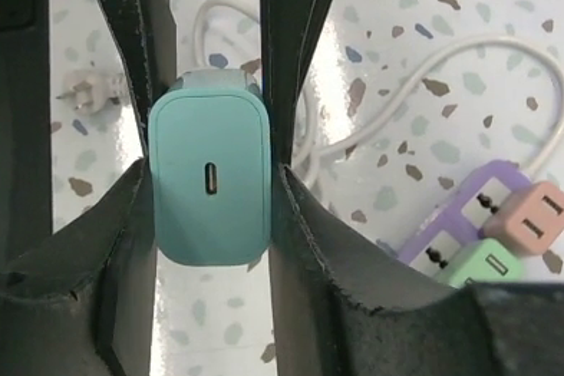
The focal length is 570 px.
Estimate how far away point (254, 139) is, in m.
0.126
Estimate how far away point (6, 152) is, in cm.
42.9
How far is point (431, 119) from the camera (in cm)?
41.2
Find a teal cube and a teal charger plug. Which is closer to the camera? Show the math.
Teal cube: at (484, 263), depth ≈ 30.7 cm
Teal charger plug: at (210, 157), depth ≈ 12.7 cm
Comparison: 12.7 < 30.7
Answer: teal charger plug
